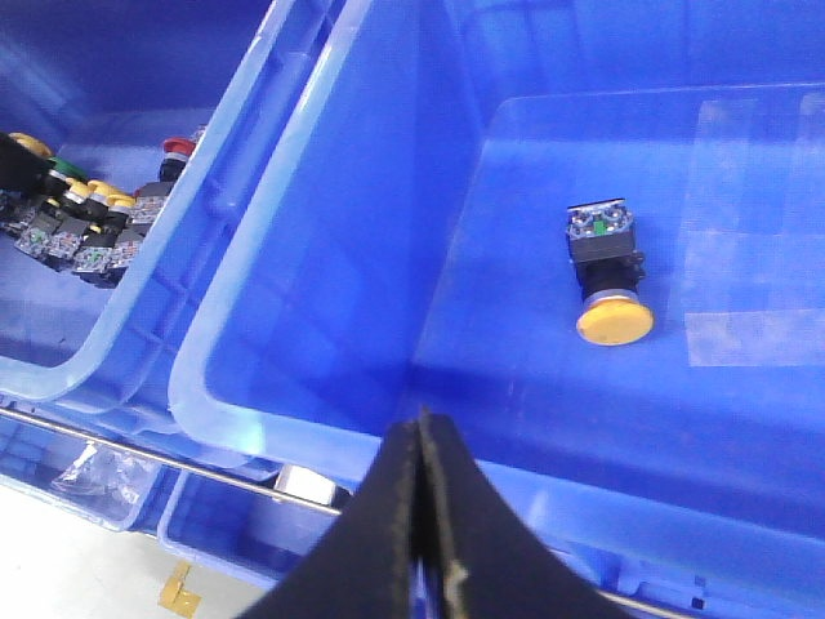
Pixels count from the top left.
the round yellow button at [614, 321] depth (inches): 12.1
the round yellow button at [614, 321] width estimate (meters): 0.034
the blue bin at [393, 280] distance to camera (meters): 0.339
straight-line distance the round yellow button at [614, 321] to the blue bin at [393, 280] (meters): 0.115
